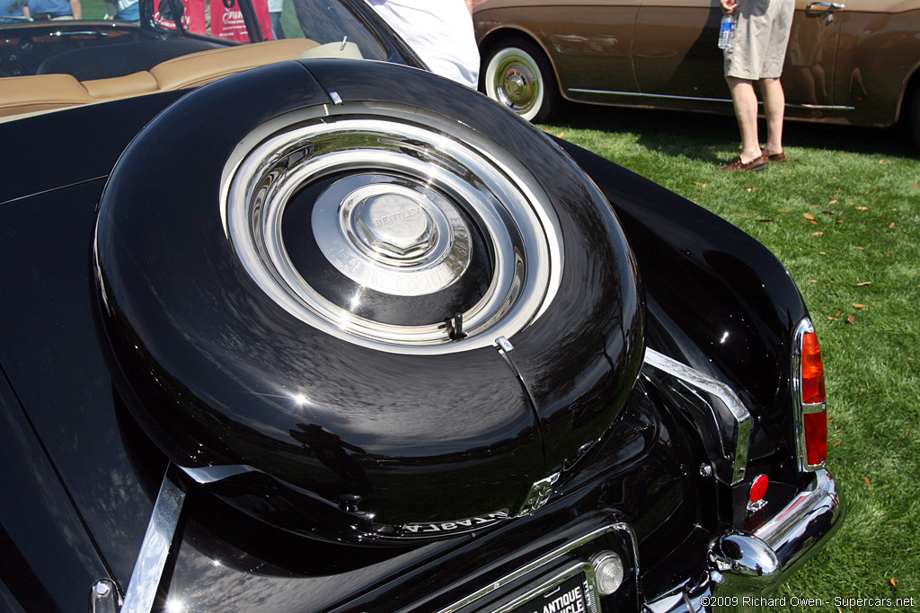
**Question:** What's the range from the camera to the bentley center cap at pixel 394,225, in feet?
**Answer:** It's about 4.6ft away.

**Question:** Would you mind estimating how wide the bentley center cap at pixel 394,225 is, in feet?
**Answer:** Close to 0.4ft.

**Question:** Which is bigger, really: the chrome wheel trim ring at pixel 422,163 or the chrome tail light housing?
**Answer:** The chrome wheel trim ring wins.

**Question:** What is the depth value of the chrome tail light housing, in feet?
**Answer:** Somewhere near 5.6ft.

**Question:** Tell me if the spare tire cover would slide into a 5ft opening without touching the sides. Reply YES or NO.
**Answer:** YES

